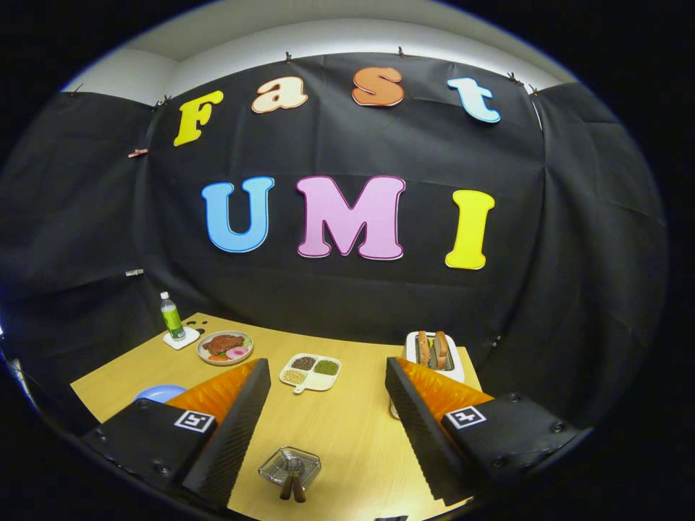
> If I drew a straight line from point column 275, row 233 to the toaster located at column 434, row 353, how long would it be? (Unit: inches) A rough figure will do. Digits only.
27
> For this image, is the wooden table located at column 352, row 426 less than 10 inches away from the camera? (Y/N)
N
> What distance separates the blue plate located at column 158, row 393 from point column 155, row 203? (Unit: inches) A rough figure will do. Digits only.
41
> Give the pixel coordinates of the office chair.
Not in the image
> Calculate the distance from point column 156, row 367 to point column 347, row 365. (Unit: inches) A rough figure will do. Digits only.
25
